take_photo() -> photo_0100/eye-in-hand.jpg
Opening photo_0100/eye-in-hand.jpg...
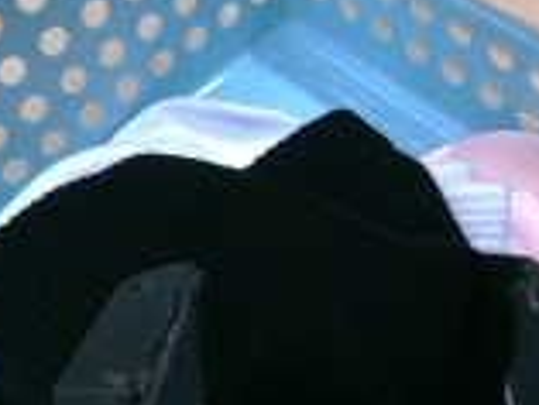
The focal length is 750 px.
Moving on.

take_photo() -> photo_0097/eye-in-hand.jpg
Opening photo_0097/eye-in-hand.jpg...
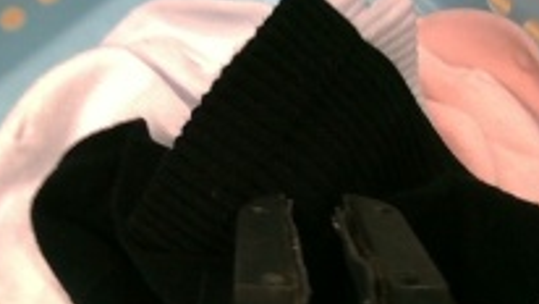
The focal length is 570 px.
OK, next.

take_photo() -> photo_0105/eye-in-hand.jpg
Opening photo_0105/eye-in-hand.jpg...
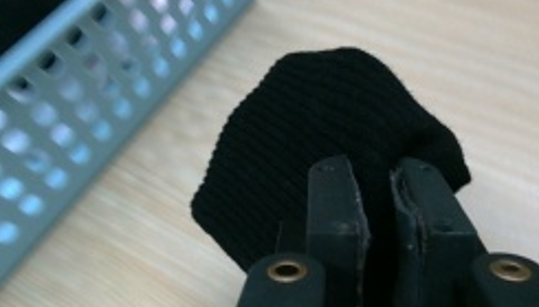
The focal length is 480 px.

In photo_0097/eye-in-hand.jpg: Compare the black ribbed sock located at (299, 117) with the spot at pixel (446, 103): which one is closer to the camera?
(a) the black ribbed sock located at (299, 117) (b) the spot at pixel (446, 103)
(a)

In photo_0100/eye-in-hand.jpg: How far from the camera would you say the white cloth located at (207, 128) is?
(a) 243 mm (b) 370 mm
(a)

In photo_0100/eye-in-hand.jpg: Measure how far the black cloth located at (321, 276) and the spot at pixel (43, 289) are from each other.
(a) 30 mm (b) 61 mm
(b)

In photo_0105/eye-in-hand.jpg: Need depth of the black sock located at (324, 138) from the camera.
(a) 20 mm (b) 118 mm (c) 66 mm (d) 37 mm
(b)

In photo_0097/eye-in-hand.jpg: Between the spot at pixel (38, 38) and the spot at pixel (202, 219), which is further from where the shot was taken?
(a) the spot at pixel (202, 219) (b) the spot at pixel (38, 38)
(b)

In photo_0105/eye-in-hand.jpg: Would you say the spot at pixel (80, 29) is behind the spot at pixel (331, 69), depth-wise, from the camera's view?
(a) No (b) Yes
(b)

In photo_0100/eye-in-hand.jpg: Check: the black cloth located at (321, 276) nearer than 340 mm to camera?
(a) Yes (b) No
(a)

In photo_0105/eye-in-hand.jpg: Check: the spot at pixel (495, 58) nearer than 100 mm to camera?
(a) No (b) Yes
(a)

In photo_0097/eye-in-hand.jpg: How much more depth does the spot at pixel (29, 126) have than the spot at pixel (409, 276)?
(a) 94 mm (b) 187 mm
(a)

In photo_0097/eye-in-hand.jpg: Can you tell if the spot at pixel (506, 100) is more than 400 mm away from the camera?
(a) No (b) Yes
(a)

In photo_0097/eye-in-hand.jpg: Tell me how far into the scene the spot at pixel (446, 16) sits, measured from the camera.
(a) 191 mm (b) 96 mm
(a)

